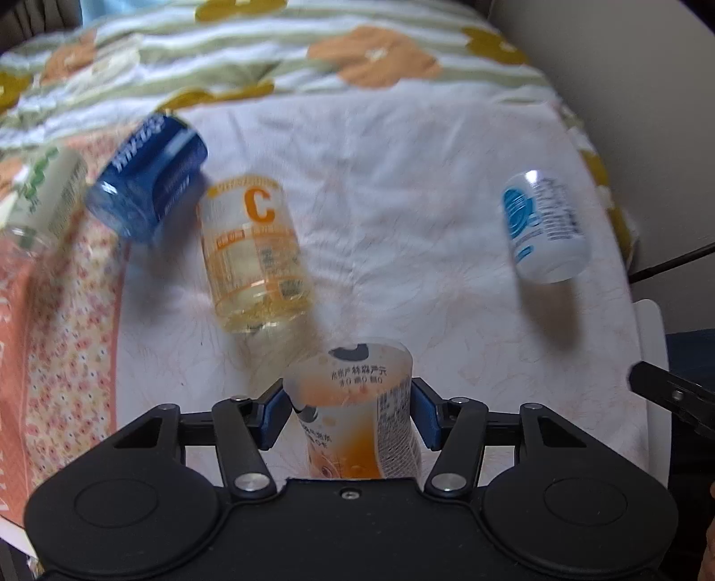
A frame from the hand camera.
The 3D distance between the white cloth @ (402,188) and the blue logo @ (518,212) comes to 9 cm.
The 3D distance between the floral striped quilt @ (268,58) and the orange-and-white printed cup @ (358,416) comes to 71 cm.
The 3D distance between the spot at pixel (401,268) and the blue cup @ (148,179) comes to 18 cm.
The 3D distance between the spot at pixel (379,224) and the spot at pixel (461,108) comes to 18 cm.
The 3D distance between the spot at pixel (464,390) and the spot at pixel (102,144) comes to 40 cm.
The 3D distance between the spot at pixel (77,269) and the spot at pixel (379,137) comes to 28 cm.
